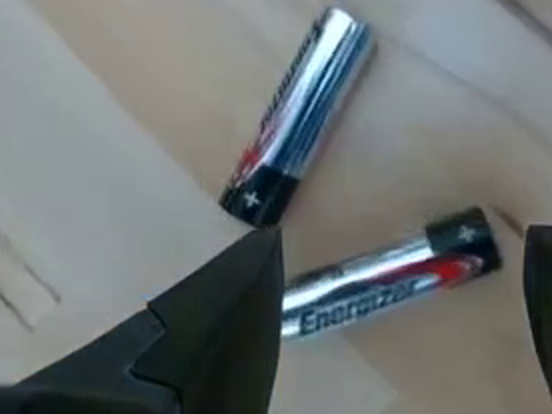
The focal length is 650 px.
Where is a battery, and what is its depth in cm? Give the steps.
Location: (379, 281)
Endpoints: (374, 252), (394, 304)
Span in the image = sqrt((394 - 374)^2 + (304 - 252)^2) = 56 px
True span ≈ 1.2 cm
Depth = focal length * true span / span in the image = 650 * 1.2 / 56 = 13.9 cm
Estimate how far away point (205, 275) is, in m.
0.085
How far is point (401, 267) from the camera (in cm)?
13.6
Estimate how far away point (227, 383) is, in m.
0.073
